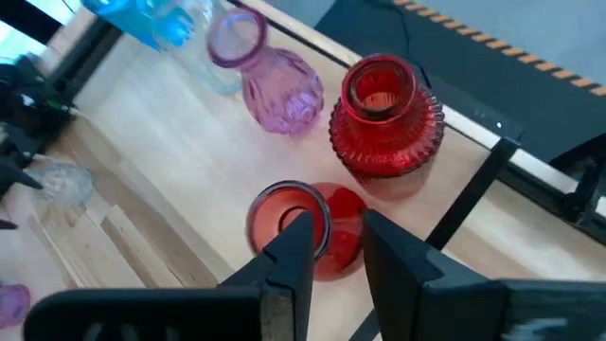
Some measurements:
Aligning the claw with the ribbed red vase near (x=387, y=119) in the gripper's own frame takes 2.1 cm right and 3.2 cm up.
In this image, the depth of the ribbed red vase near (x=387, y=119) is roughly 12.0 cm.
